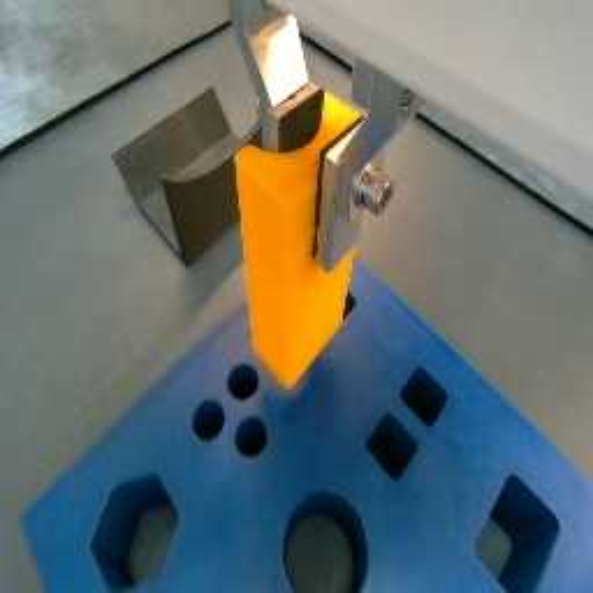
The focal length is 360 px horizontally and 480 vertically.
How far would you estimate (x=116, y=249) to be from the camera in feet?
1.081

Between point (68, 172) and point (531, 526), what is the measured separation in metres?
0.449

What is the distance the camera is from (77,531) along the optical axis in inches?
7.19

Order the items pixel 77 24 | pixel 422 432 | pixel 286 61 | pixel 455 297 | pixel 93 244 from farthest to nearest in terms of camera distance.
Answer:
pixel 77 24 → pixel 93 244 → pixel 455 297 → pixel 422 432 → pixel 286 61

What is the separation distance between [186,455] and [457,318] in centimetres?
22.6

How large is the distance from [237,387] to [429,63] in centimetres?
19.3

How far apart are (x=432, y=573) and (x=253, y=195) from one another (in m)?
0.159

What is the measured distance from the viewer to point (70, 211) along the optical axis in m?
0.350

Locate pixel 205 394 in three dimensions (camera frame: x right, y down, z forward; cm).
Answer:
(-5.0, 4.3, 21.6)

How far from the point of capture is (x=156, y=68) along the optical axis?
0.460 meters

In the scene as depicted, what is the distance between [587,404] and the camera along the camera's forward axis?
267 mm

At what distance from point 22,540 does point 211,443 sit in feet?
0.447

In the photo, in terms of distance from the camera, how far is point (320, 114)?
0.137 m

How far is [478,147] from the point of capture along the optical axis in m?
0.385

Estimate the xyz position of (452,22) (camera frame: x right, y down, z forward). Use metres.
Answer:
(0.028, -0.036, 0.061)

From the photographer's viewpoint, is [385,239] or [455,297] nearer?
[455,297]

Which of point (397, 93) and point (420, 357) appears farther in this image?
point (420, 357)

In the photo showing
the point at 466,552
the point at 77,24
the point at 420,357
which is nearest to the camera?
the point at 466,552

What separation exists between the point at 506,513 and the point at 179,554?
0.624 feet

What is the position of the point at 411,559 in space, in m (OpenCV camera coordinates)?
(0.060, 0.097, 0.179)

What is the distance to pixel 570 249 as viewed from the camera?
0.332m

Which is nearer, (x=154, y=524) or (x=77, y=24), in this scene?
(x=154, y=524)

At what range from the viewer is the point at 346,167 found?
0.114m
